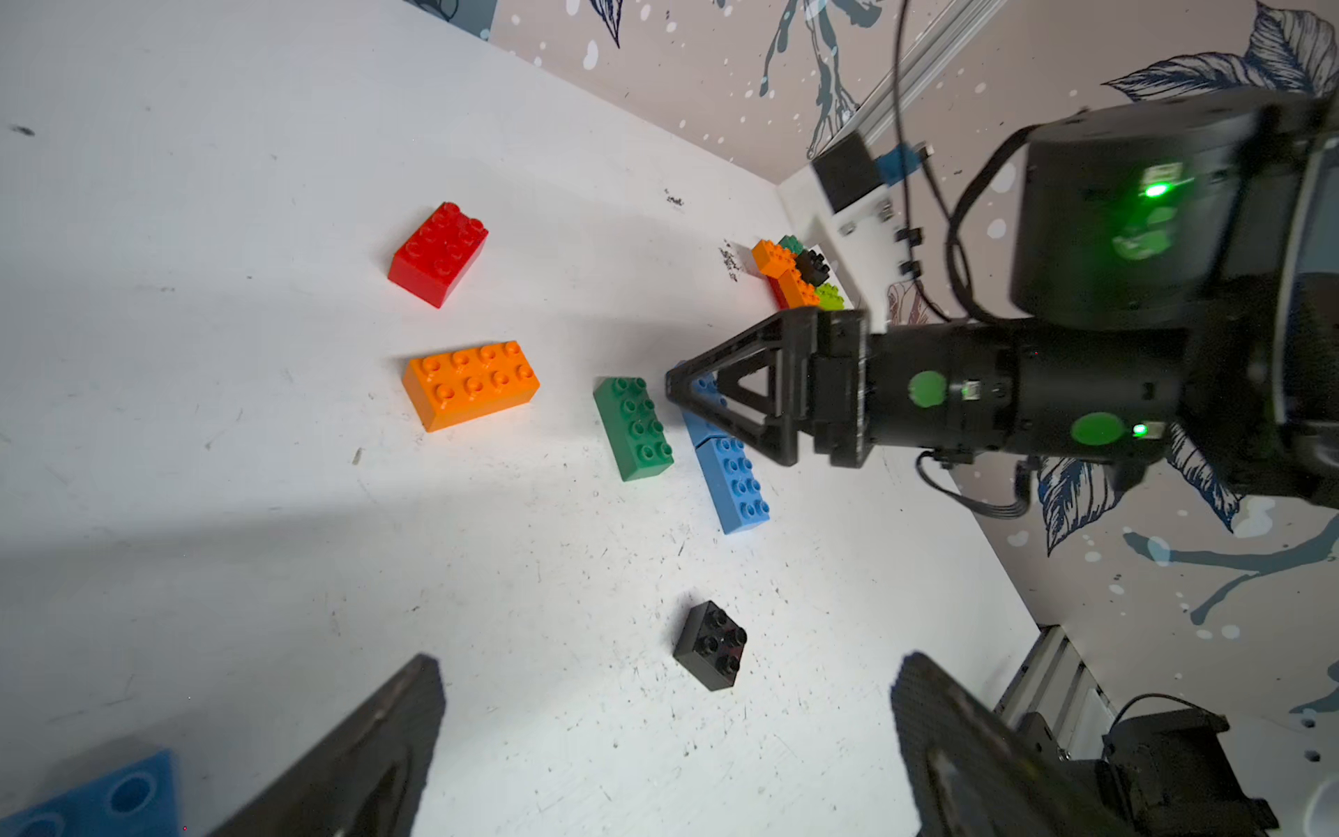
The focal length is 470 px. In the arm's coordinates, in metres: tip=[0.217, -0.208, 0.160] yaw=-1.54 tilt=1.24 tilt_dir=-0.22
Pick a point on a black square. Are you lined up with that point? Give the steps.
Black square: at (709, 646)
Where the gripper would land, going straight down: (452, 748)
Offset right in the picture ~ 0.120 m
Offset up in the picture ~ 0.048 m
Picture right, in the arm's axes = (cos(yaw), sin(yaw)) = (cos(-1.54), sin(-1.54)) = (0.031, -1.000)
Picture up, in the arm's axes = (-sin(yaw), cos(yaw)) = (1.000, 0.031)
Move = offset right * picture right + offset up * picture up = 0.120 * (0.031, -1.000) + 0.048 * (1.000, 0.031) = (0.052, -0.119) m
Target = tip + move = (0.217, -0.208) + (0.052, -0.119) = (0.269, -0.327) m
Distance to move = sqrt(0.052**2 + (-0.119)**2) = 0.130 m
Lined up (within 0.02 m)? 0.130 >= 0.02, so no
